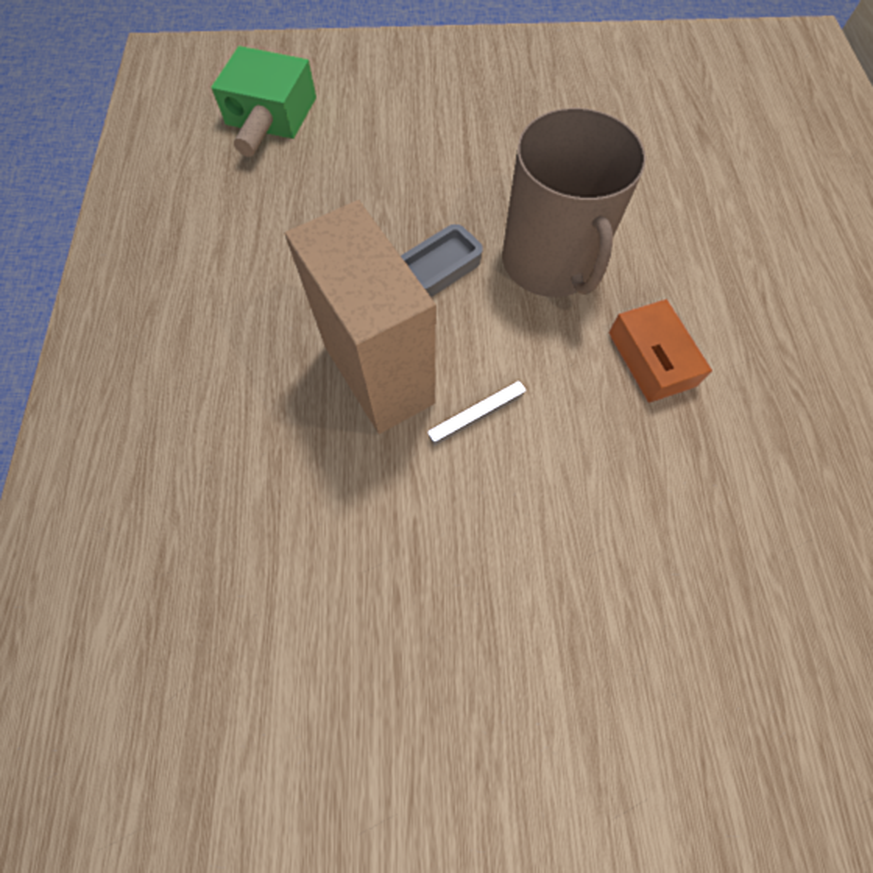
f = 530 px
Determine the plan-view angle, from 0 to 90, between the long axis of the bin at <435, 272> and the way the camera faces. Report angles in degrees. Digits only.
51
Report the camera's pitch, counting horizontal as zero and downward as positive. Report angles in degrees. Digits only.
68
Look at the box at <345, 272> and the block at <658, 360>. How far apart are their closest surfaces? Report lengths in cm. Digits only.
16.9
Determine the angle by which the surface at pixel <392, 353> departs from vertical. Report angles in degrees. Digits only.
0
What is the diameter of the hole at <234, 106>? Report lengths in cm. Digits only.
2.0
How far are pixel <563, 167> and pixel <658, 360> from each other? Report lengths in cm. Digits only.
19.1
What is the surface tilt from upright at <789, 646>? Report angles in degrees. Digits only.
90
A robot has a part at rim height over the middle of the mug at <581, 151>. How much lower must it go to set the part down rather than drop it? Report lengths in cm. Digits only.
11.1
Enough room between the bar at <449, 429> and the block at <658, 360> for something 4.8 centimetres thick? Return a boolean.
true
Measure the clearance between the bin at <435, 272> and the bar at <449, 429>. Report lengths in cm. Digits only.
11.8
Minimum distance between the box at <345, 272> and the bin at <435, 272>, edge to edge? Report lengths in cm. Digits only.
4.0
